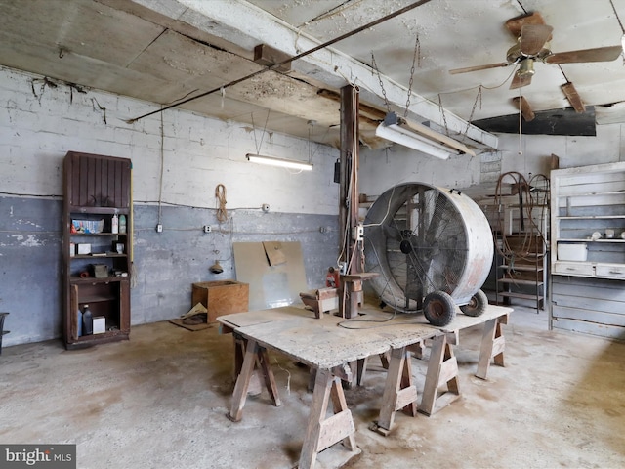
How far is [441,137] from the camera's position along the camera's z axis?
3.39 metres

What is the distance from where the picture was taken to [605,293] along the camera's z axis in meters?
4.47

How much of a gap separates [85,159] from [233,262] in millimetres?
2465

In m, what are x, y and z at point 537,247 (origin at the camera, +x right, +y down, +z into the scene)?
(3.30, 0.19, 5.29)

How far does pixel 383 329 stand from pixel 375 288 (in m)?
0.76

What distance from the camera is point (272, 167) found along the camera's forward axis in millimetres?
6184

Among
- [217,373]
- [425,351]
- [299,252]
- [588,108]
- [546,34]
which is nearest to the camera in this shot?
[546,34]

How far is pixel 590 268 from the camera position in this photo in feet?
14.3

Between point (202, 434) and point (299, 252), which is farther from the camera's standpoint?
point (299, 252)

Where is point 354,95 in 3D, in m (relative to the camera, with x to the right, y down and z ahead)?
(0.40, -1.32, 3.43)

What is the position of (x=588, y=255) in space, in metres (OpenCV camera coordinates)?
(3.56, 0.27, 4.66)

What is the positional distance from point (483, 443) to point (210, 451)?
64.7 inches

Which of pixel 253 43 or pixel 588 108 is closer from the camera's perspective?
pixel 253 43

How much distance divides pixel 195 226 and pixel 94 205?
1.47 metres

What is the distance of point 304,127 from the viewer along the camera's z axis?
5949mm

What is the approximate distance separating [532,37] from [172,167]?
14.2 feet

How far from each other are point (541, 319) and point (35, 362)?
612 centimetres

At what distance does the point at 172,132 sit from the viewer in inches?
198

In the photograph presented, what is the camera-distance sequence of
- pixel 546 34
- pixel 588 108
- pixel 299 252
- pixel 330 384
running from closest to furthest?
1. pixel 330 384
2. pixel 546 34
3. pixel 588 108
4. pixel 299 252

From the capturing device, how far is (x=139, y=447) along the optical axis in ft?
6.97

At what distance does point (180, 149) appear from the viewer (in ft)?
16.7

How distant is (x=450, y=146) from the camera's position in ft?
12.1

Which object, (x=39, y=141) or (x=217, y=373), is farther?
(x=39, y=141)
